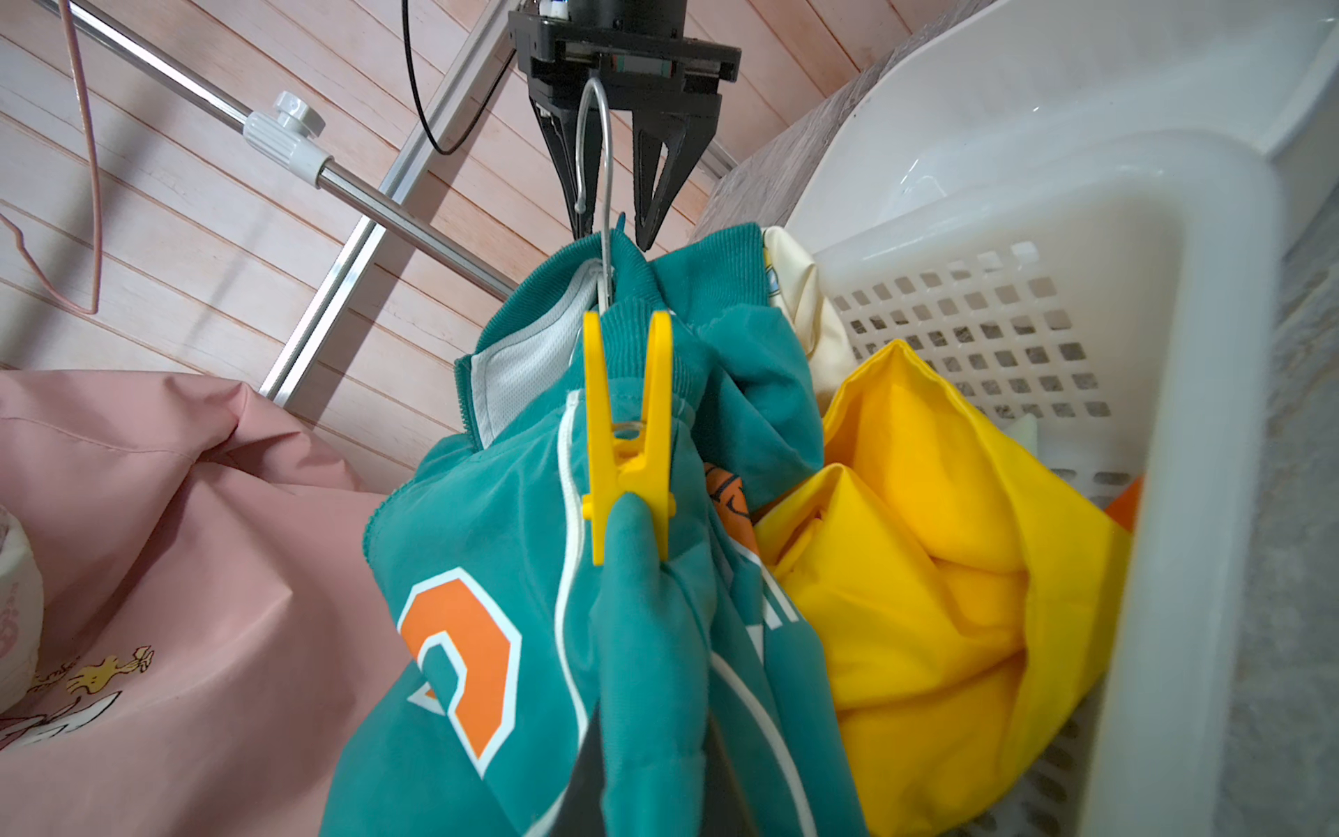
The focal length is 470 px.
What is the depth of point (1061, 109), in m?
0.267
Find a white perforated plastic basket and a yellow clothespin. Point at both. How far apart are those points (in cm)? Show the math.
White perforated plastic basket: at (1076, 286), depth ~ 14.6 cm
Yellow clothespin: at (634, 455), depth ~ 9.6 cm
Offset in the image plane ~ 14.3 cm
Depth offset = 14.6 - 9.6 = 5.0 cm
Total distance = sqrt(offset in the image plane**2 + depth offset**2) = sqrt(14.3**2 + 5.0**2) = 15.1 cm
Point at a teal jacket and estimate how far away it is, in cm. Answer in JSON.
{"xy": [537, 635], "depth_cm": 11.1}
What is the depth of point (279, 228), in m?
0.572
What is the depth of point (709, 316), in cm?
20.6
